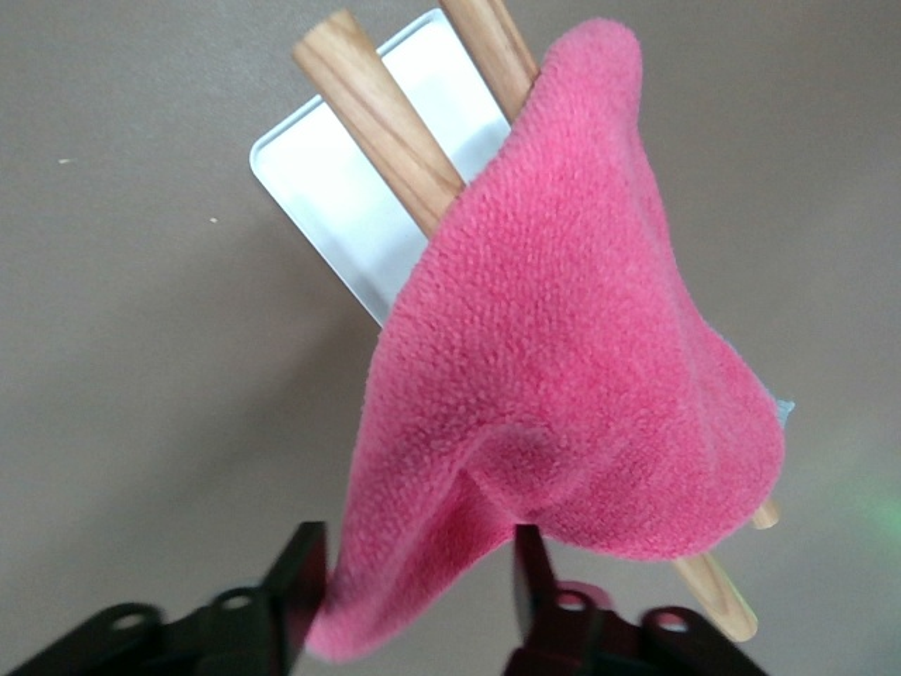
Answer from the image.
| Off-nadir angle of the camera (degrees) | 22 |
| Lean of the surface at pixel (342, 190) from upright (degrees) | 86 |
